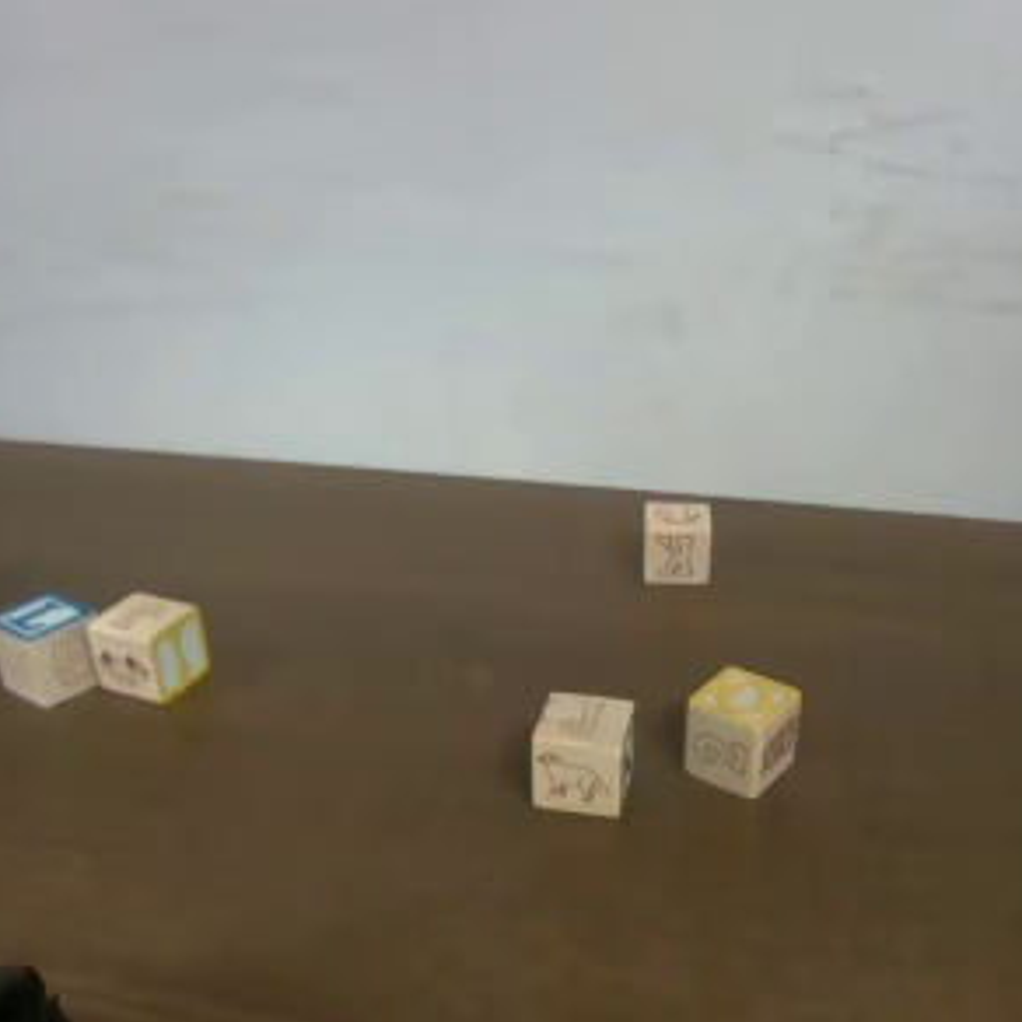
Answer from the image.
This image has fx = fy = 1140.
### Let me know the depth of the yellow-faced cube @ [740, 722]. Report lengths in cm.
About 38.9 centimeters.

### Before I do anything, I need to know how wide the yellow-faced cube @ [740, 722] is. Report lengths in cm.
About 4.0 centimeters.

